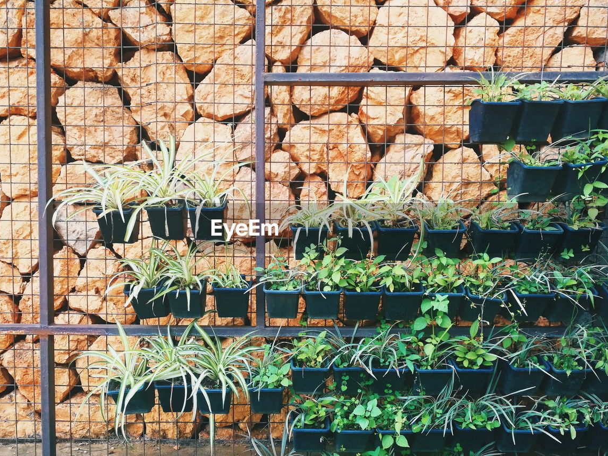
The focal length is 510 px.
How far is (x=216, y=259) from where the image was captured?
9.15 ft

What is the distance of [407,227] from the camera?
6.98 feet

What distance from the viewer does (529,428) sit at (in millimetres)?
2130

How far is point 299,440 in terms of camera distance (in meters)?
2.16

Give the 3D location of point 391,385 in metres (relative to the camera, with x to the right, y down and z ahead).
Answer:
(0.37, 0.66, 2.17)

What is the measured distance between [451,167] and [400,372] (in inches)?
45.8

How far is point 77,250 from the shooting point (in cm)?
275

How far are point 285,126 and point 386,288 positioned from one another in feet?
3.57

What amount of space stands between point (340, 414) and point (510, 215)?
117 centimetres

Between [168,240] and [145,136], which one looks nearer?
[168,240]

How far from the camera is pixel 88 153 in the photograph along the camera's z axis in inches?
108

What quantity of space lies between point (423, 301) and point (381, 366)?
1.06ft

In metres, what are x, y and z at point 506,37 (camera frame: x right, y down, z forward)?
(1.05, -0.99, 2.67)

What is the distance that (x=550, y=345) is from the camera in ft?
7.50

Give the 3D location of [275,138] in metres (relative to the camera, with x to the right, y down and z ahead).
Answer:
(-0.15, -0.48, 2.73)

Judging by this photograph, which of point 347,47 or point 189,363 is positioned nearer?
point 189,363

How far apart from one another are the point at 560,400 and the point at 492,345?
1.27 ft

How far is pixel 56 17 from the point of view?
2.69 meters

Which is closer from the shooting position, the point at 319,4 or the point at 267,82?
the point at 267,82

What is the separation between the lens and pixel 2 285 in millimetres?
2764

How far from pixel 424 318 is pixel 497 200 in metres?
0.92
